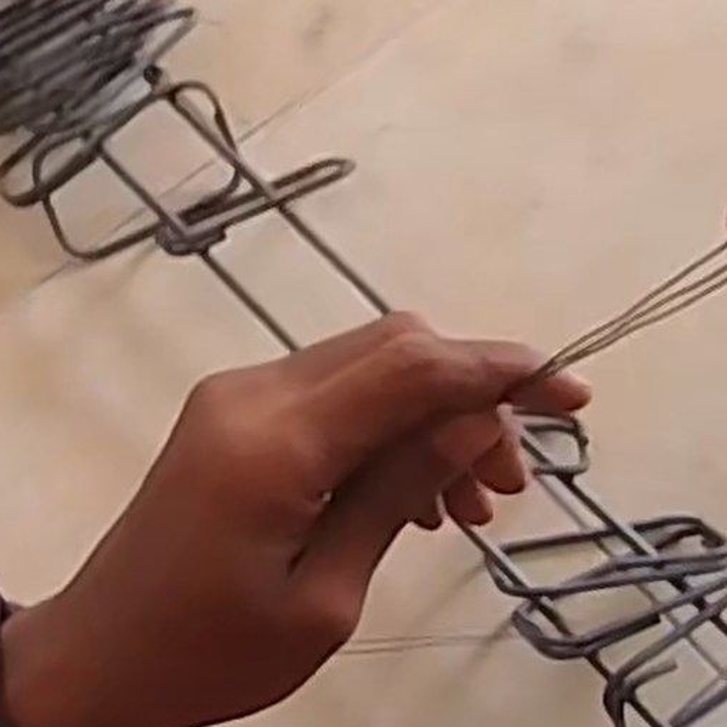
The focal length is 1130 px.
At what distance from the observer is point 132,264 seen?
811 millimetres

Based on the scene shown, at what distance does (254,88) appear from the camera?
2.833 ft

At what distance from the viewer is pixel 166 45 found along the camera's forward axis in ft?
2.762

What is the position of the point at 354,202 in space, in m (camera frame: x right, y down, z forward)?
(-0.008, -0.111, 0.820)

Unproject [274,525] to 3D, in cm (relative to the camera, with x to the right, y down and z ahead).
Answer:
(-1.9, 3.4, 23.5)

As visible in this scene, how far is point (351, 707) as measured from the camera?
0.690m

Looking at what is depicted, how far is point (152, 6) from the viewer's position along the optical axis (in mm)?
849

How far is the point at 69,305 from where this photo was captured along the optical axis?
81.2cm

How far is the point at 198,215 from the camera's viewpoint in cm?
83.2

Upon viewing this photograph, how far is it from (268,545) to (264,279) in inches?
22.85

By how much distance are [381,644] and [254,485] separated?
494mm

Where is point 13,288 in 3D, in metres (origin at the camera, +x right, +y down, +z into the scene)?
(-0.256, -0.054, 0.820)

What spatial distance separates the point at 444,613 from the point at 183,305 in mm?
286

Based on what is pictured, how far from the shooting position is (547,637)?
66.5cm

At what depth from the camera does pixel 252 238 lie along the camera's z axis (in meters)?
0.827
